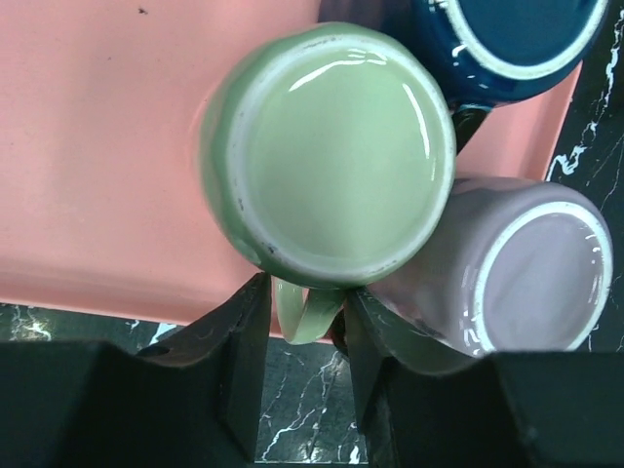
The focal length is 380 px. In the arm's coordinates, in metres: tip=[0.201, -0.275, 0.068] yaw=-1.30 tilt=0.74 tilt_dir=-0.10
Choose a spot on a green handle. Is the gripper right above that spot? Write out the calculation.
Green handle: pixel (306, 319)
Going straight down, the gripper lands at: (308, 286)
Error right in the image ≈ -0.003 m
Error up in the image ≈ -0.011 m
Image right, in the arm's axes = (cos(yaw), sin(yaw)) = (cos(-1.30), sin(-1.30)) = (0.267, -0.964)
Image up, in the arm's axes = (-sin(yaw), cos(yaw)) = (0.964, 0.267)
Move = error right * image right + error up * image up = -0.003 * (0.267, -0.964) + (-0.011) * (0.964, 0.267) = (-0.011, 0.000) m
New position = tip + move = (0.201, -0.275) + (-0.011, 0.000) = (0.190, -0.275) m
Length of the move = sqrt((-0.011)^2 + 0.000^2) = 0.011 m
Lined up (within 0.02 m)? 0.011 < 0.02, so yes
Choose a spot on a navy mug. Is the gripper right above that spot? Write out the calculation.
Navy mug: pixel (492, 53)
Going straight down, the gripper lands at: (308, 286)
Error right in the image ≈ 0.051 m
Error up in the image ≈ 0.083 m
Image right, in the arm's axes = (cos(yaw), sin(yaw)) = (cos(-1.30), sin(-1.30)) = (0.267, -0.964)
Image up, in the arm's axes = (-sin(yaw), cos(yaw)) = (0.964, 0.267)
Move = error right * image right + error up * image up = 0.051 * (0.267, -0.964) + 0.083 * (0.964, 0.267) = (0.094, -0.027) m
New position = tip + move = (0.201, -0.275) + (0.094, -0.027) = (0.295, -0.302) m
Length of the move = sqrt(0.094^2 + (-0.027)^2) = 0.098 m
Lined up (within 0.02 m)? 0.098 >= 0.02, so no
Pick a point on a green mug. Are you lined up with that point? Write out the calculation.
Green mug: pixel (328, 141)
Going straight down, the gripper lands at: (308, 286)
Error right in the image ≈ -0.006 m (measured parallel to the ground, though from here the point appears right of the landing spot)
Error up in the image ≈ 0.054 m
Image right, in the arm's axes = (cos(yaw), sin(yaw)) = (cos(-1.30), sin(-1.30)) = (0.267, -0.964)
Image up, in the arm's axes = (-sin(yaw), cos(yaw)) = (0.964, 0.267)
Move = error right * image right + error up * image up = -0.006 * (0.267, -0.964) + 0.054 * (0.964, 0.267) = (0.050, 0.020) m
New position = tip + move = (0.201, -0.275) + (0.050, 0.020) = (0.251, -0.255) m
Length of the move = sqrt(0.050^2 + 0.020^2) = 0.054 m
Lined up (within 0.02 m)? 0.054 >= 0.02, so no
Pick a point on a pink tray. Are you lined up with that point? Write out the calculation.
Pink tray: pixel (109, 233)
Going straight down, the gripper lands at: (308, 286)
Error right in the image ≈ -0.079 m
Error up in the image ≈ 0.016 m
Image right, in the arm's axes = (cos(yaw), sin(yaw)) = (cos(-1.30), sin(-1.30)) = (0.267, -0.964)
Image up, in the arm's axes = (-sin(yaw), cos(yaw)) = (0.964, 0.267)
Move = error right * image right + error up * image up = -0.079 * (0.267, -0.964) + 0.016 * (0.964, 0.267) = (-0.006, 0.080) m
New position = tip + move = (0.201, -0.275) + (-0.006, 0.080) = (0.195, -0.195) m
Length of the move = sqrt((-0.006)^2 + 0.080^2) = 0.080 m
Lined up (within 0.02 m)? 0.080 >= 0.02, so no
